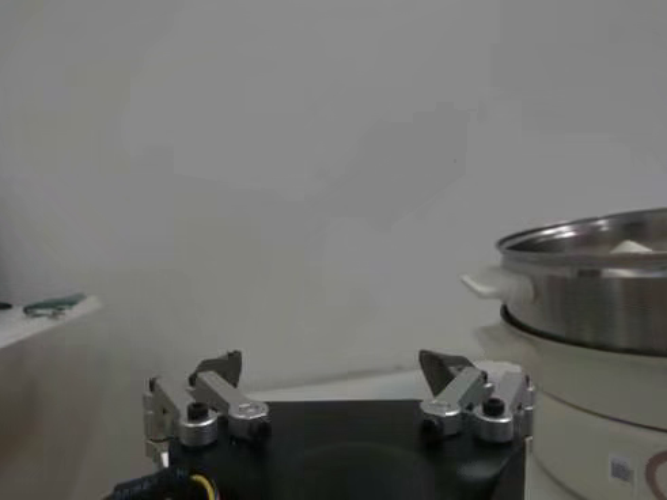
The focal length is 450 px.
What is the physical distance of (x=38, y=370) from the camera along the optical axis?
774 millimetres

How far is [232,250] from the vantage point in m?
0.737

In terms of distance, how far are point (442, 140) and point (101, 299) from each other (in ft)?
2.070

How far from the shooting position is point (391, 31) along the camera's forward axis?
0.688 m

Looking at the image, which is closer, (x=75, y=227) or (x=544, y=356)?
(x=544, y=356)

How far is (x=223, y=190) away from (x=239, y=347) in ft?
0.872

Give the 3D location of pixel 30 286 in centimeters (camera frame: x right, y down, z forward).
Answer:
(-53.6, 6.3, 75.4)

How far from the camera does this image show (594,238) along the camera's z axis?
0.519 m

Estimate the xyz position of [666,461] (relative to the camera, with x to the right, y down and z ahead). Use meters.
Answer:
(0.227, 0.144, 0.314)

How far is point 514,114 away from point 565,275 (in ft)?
1.430

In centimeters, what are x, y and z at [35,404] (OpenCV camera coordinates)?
(-54.8, 28.3, 78.2)

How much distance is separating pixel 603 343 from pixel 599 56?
547 millimetres

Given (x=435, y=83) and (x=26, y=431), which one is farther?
(x=26, y=431)

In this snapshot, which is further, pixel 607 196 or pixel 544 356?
pixel 607 196

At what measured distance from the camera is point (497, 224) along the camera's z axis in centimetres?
72.6

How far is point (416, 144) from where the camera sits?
710 mm

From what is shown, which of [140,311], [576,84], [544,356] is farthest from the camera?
[140,311]

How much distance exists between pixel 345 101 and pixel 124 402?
0.647 metres

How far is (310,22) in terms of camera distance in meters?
0.689

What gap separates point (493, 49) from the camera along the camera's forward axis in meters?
0.689

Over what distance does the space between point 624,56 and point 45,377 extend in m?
1.094

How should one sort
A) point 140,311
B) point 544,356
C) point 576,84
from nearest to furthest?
1. point 544,356
2. point 576,84
3. point 140,311

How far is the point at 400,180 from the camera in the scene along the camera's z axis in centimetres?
71.8
